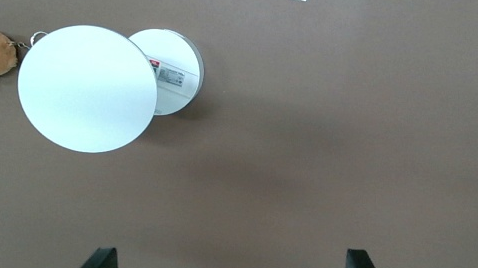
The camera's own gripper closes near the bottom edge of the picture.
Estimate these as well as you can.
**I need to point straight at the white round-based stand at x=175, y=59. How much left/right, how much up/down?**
Left 10.0 centimeters, up 10.0 centimeters

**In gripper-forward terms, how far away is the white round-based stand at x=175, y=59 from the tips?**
36.8 centimeters

